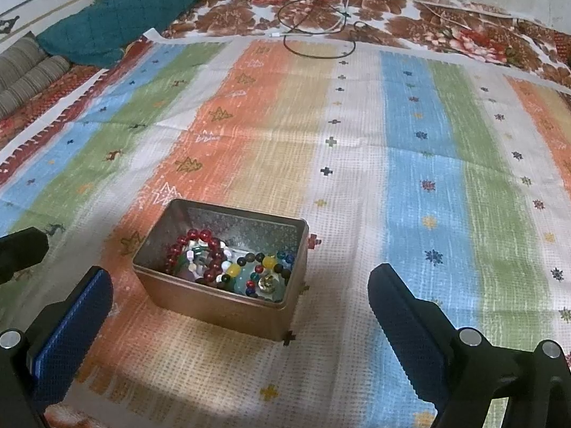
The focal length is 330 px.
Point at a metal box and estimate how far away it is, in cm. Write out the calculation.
Location: (242, 229)
Opposite edges: (206, 321), (232, 208)
Size in the image = sqrt((232 - 206)^2 + (321 - 208)^2) = 116 px
True size ≈ 11.0 cm
Depth = focal length * true size / size in the image = 330 * 11.0 / 116 = 31.3 cm
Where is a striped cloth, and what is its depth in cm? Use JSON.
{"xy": [479, 178], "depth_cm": 37.9}
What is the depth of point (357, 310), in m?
0.277
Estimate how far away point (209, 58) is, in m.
0.729
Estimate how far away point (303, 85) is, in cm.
59.5
